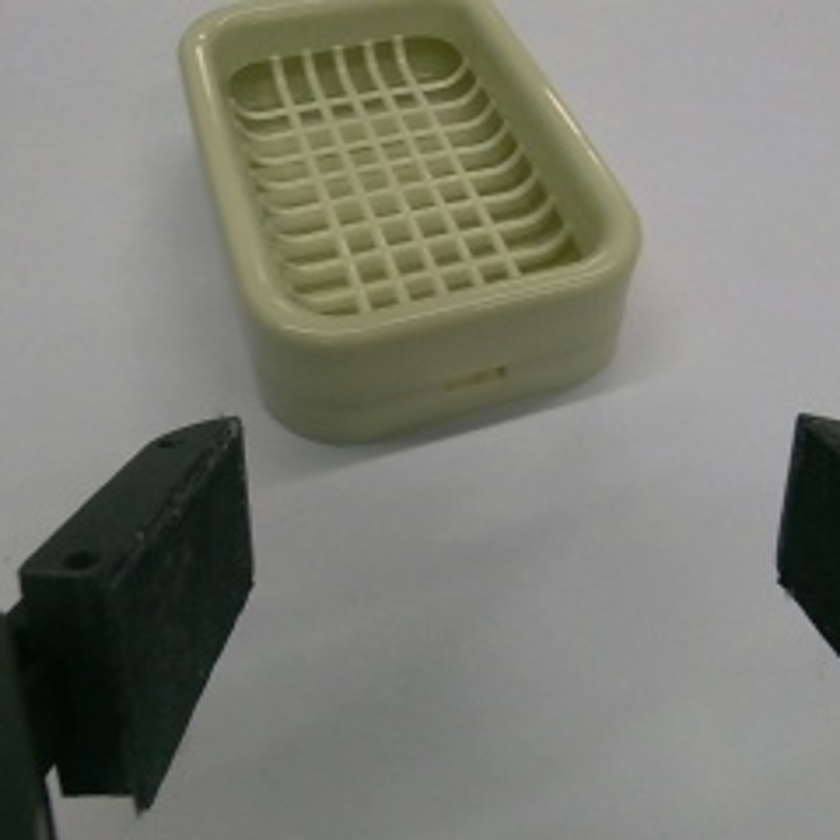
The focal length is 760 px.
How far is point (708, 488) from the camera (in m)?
0.16
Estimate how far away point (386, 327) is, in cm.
14.1
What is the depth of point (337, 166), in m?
0.20
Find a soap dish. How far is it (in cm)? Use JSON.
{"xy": [404, 201], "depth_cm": 18.2}
